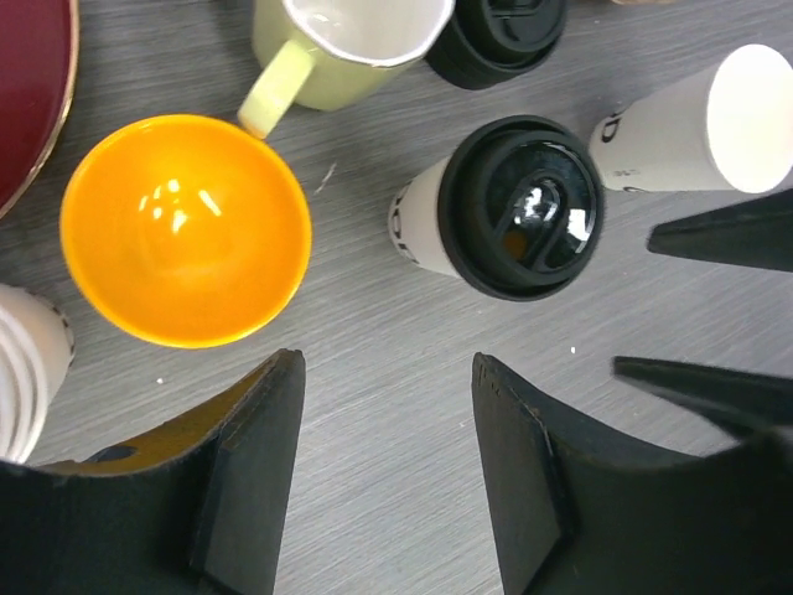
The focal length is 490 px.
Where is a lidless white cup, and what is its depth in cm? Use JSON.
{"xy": [719, 124], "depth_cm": 28.6}
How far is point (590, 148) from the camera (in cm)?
38.6
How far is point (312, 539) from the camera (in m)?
0.330
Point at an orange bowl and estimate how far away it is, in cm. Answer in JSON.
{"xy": [186, 229], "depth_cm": 26.1}
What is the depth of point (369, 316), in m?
0.331
